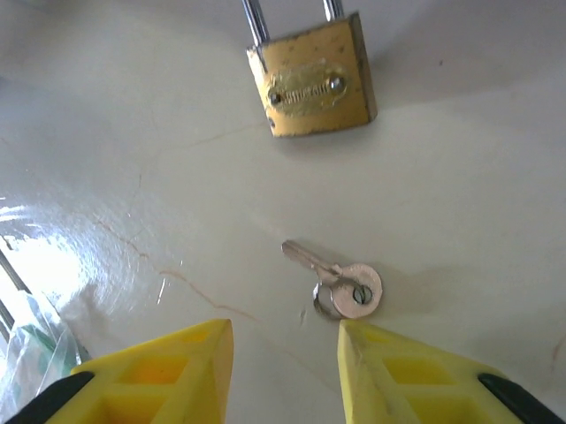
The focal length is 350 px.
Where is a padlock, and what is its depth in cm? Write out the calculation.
Location: (309, 84)
Edges: (251, 72), (366, 52)
Span in the image = sqrt((366 - 251)^2 + (72 - 52)^2) = 117 px
True span ≈ 3.1 cm
Distance = focal length * true span / span in the image = 350 * 3.1 / 117 = 9.3 cm
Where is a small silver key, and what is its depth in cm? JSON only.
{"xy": [342, 283], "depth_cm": 10.4}
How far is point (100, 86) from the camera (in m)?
0.16
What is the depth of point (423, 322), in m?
0.09
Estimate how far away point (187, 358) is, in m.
0.07
